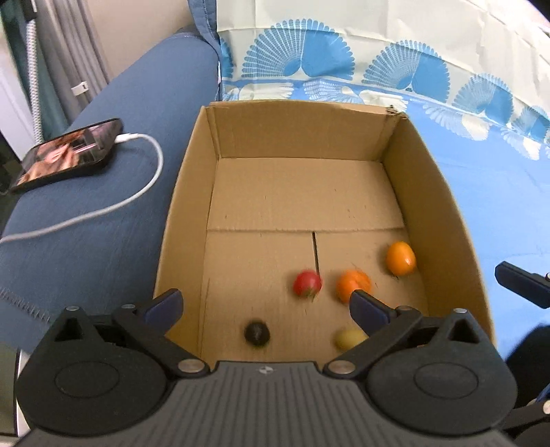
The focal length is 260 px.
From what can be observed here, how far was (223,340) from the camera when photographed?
9.89 inches

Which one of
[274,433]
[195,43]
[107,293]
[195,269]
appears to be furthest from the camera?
[195,43]

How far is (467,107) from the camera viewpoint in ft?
1.728

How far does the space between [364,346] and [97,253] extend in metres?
0.216

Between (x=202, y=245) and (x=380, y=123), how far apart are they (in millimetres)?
296

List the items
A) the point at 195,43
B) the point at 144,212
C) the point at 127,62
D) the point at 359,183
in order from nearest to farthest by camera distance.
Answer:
the point at 144,212
the point at 359,183
the point at 195,43
the point at 127,62

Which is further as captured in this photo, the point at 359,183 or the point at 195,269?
the point at 359,183

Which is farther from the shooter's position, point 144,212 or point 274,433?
point 144,212

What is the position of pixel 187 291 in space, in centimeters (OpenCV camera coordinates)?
(-7.9, 6.0, 23.6)

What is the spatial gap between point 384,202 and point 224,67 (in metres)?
0.480

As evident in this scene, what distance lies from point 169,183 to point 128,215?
0.234ft

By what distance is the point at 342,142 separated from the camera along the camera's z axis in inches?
14.07

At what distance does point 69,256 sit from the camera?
170 mm

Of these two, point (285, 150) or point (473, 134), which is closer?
point (285, 150)

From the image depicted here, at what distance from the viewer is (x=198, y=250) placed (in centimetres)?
28.3

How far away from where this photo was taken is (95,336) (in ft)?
0.212

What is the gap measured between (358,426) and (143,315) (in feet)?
0.293

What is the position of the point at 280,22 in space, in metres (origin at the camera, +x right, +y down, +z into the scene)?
(0.028, -0.472, 0.441)

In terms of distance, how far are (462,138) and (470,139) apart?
0.119 ft

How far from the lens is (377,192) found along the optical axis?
0.352 meters

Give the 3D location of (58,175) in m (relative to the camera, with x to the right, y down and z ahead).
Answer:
(-0.216, -0.056, 0.193)

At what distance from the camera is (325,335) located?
25.4 cm

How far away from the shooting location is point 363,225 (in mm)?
324
